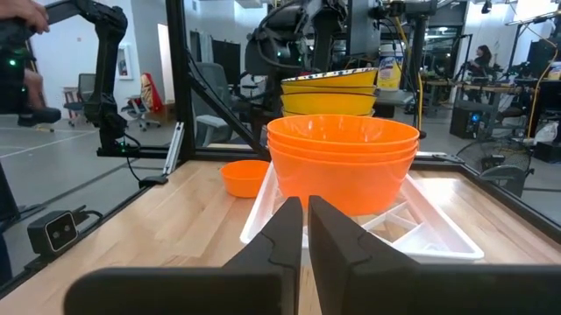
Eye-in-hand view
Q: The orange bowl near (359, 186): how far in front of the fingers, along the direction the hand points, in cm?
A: 7.3 centimeters or so.
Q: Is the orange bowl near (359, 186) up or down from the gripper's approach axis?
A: It's down in the gripper's frame.
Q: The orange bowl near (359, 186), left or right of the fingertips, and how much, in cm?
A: Around 4.3 centimeters to the right.
